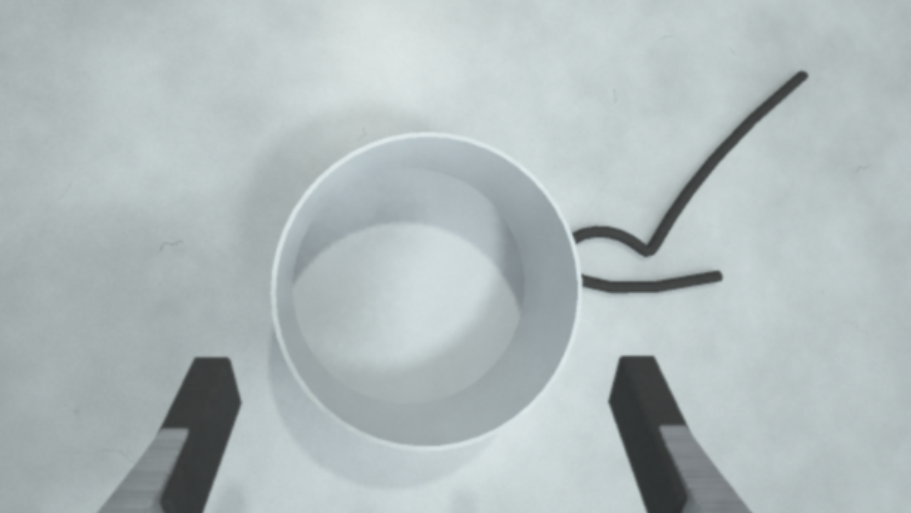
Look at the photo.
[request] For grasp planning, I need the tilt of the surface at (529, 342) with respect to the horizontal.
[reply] 88°
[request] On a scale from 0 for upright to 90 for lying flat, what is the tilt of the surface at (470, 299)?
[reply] 90°
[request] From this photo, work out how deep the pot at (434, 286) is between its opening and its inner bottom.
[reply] 6 centimeters
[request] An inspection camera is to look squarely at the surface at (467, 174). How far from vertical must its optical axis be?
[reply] 87°
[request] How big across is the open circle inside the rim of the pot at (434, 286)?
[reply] 11 centimeters
